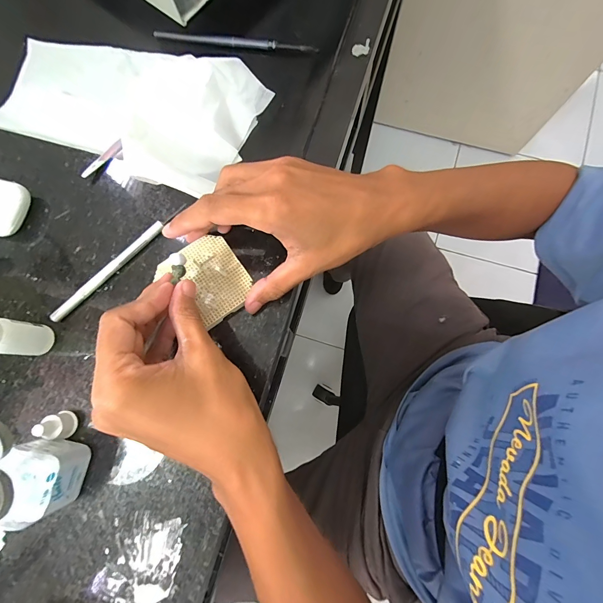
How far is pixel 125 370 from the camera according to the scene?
0.173 m

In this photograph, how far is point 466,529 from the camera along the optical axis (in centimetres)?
24.8

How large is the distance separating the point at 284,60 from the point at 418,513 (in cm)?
50.6

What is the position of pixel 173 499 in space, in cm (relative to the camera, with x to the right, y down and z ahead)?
(-9.4, 14.5, 24.0)

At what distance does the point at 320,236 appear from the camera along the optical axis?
0.736ft

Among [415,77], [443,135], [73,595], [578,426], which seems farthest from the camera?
[443,135]

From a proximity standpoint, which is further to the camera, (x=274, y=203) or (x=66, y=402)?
(x=66, y=402)

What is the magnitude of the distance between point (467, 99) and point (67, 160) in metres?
1.138

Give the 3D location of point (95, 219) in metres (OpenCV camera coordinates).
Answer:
(-0.180, -0.072, 0.286)

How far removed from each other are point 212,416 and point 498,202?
28.0 centimetres

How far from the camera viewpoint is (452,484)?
28.4cm

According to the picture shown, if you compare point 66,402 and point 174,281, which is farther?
point 66,402

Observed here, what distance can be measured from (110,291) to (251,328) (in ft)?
0.405

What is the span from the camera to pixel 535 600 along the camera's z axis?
0.592 ft

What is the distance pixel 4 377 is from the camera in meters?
0.264

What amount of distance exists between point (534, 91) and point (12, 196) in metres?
1.246

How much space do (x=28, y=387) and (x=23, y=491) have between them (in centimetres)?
8.5

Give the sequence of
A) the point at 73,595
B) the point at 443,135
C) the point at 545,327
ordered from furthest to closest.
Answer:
the point at 443,135 > the point at 545,327 > the point at 73,595

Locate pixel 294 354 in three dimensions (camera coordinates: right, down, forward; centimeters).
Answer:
(-2.1, 16.1, 98.8)

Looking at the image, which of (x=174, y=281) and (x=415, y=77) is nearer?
(x=174, y=281)

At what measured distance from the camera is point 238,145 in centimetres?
31.6

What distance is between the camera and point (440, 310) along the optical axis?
0.500 meters

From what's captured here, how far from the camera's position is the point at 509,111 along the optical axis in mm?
1001
